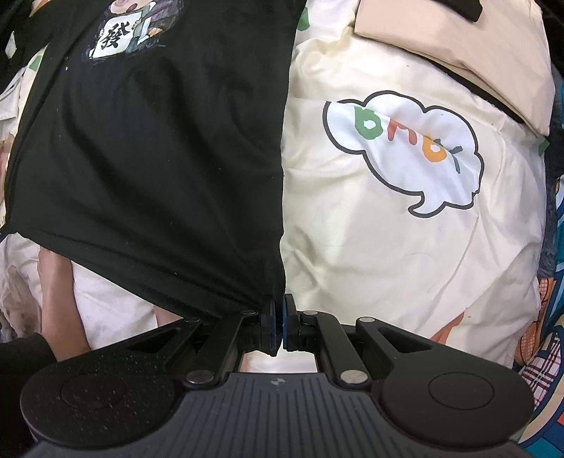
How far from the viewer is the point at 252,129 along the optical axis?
212 mm

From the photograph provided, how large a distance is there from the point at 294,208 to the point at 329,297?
8.7cm

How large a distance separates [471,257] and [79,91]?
0.483 metres

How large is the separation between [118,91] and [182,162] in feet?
0.439

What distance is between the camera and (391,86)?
0.208 metres

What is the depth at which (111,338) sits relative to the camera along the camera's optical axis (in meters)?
0.273

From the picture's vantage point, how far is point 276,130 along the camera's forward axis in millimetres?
218

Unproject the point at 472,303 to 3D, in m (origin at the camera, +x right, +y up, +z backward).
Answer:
(0.183, -0.065, -0.199)

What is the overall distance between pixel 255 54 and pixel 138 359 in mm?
259

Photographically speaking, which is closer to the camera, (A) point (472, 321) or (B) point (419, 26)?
(B) point (419, 26)

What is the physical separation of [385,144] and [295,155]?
0.082m

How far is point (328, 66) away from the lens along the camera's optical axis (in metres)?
0.213

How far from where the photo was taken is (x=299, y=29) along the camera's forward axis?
215 mm

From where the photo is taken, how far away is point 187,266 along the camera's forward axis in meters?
0.201

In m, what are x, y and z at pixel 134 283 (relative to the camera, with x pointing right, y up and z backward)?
(-0.129, -0.043, -0.209)

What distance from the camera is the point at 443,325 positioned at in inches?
8.11

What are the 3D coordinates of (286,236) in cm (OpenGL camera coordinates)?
(0.6, -0.2, -24.1)

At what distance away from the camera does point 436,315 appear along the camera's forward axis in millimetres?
212

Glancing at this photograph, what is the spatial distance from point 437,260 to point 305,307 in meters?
0.134
